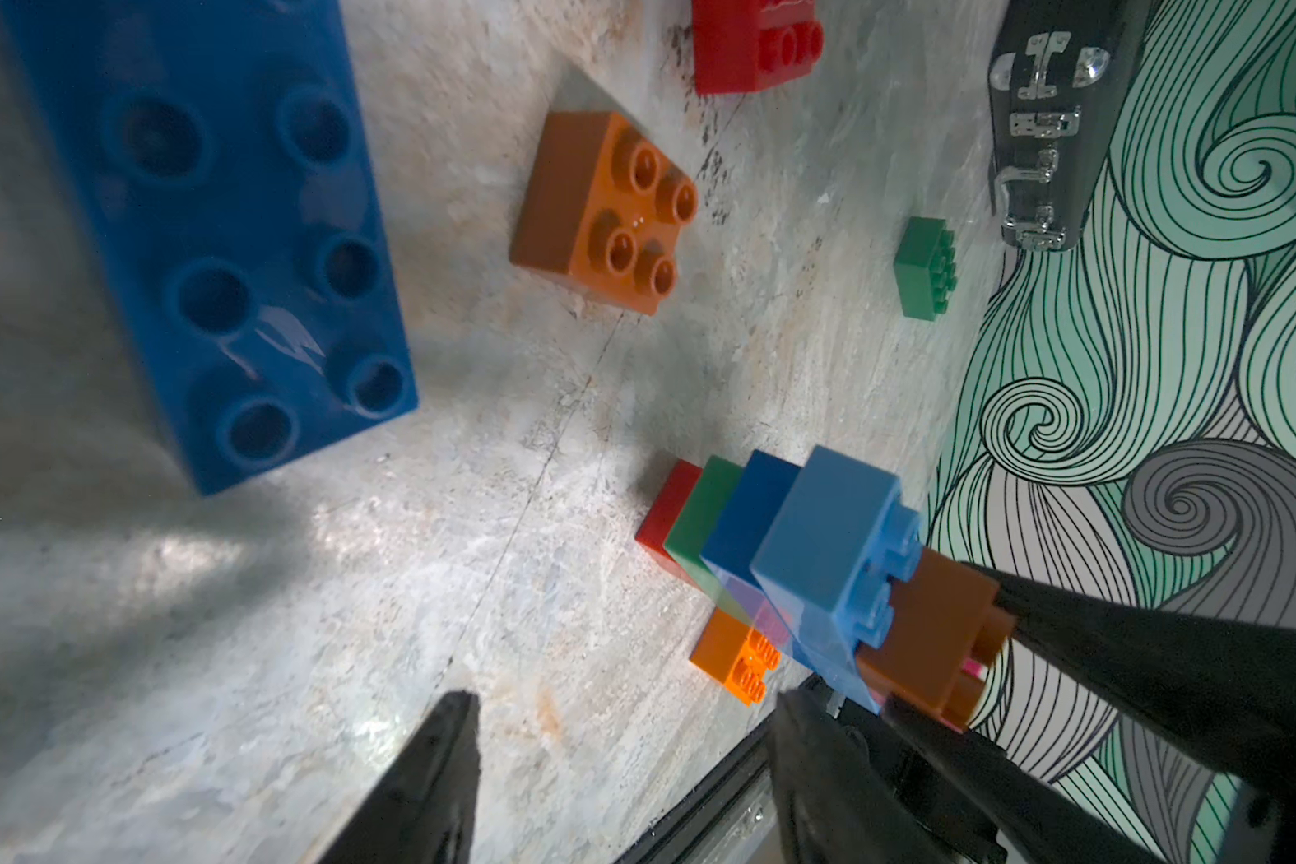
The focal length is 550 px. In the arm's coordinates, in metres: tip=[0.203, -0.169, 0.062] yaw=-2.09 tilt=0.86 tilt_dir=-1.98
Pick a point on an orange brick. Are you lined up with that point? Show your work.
Orange brick: pixel (610, 206)
Spot straight below the gripper: (439, 563)
Gap right in the picture ≈ 0.038 m
Gap up in the picture ≈ 0.073 m
Picture right, in the arm's axes = (cos(yaw), sin(yaw)) = (cos(-2.09), sin(-2.09)) = (-0.496, -0.868)
Picture up, in the arm's axes = (-sin(yaw), cos(yaw)) = (0.868, -0.496)
Move = gap right × picture right + gap up × picture up = 0.038 × (-0.496, -0.868) + 0.073 × (0.868, -0.496) = (0.045, -0.069) m
Goal = tip + move = (0.203, -0.169) + (0.045, -0.069) = (0.248, -0.238) m
Distance to move = √(0.045² + (-0.069)²) = 0.082 m
Lined up (within 0.02 m)? 0.082 ≥ 0.02, so no
